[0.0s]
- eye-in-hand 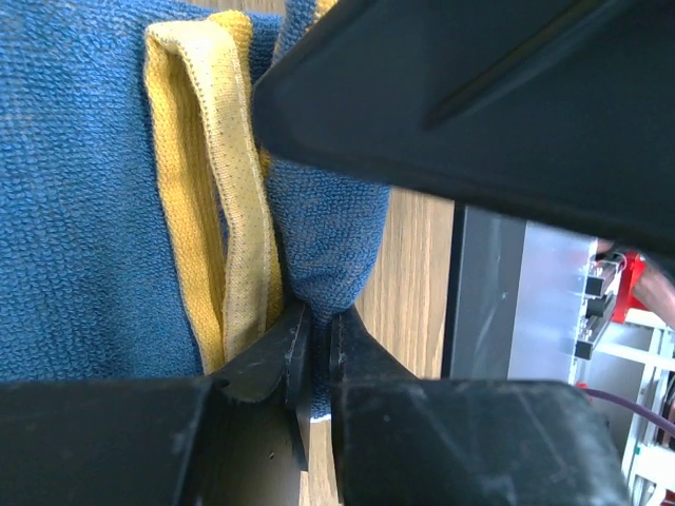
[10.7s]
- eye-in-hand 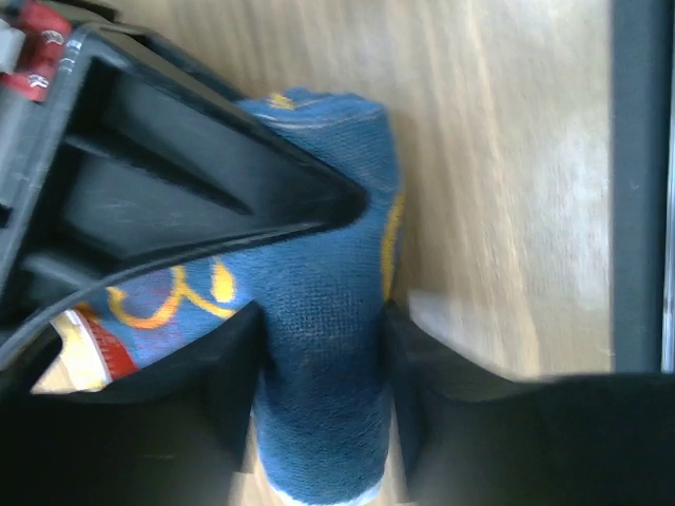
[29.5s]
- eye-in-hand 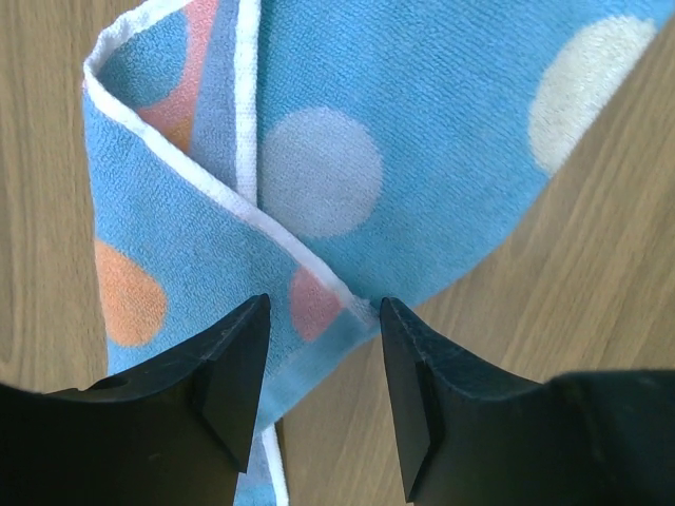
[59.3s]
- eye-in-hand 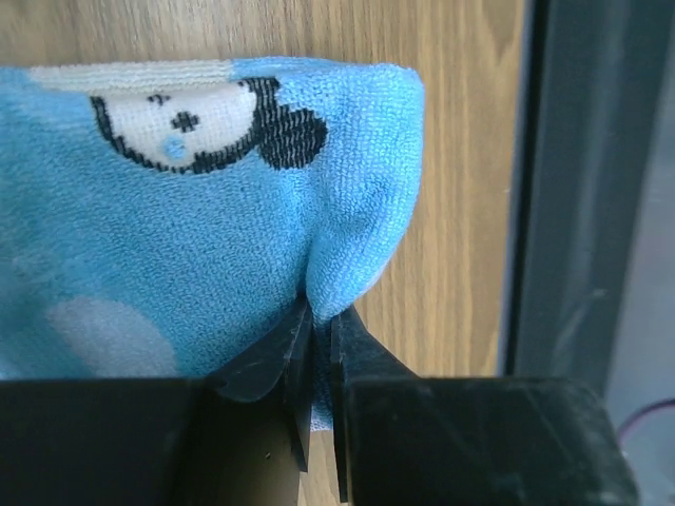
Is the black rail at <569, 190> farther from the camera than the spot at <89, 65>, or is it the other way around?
The black rail at <569, 190>
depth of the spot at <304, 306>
0.128 m
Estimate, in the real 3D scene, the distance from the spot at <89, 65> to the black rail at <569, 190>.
0.235 m
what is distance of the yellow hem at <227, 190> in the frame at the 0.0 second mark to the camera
0.102 m
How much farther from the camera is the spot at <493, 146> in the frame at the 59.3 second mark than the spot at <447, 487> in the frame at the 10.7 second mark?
0.122 m
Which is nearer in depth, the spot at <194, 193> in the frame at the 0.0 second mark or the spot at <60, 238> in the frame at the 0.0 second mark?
The spot at <60, 238> in the frame at the 0.0 second mark
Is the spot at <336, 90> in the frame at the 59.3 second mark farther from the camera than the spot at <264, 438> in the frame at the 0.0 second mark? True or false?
True
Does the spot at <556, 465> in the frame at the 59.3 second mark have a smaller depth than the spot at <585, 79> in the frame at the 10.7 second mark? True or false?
True
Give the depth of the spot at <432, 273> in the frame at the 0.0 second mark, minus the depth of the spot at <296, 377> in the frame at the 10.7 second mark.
0.122 m
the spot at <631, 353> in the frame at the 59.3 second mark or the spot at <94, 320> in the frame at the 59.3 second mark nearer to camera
The spot at <94, 320> in the frame at the 59.3 second mark
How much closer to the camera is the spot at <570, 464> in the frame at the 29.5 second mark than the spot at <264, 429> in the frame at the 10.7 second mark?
0.101 m
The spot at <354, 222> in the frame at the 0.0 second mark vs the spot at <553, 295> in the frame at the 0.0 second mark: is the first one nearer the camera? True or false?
True
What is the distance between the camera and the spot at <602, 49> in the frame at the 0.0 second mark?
0.050 m
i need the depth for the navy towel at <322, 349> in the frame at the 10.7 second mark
0.125 m
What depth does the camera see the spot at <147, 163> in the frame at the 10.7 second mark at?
0.104 m
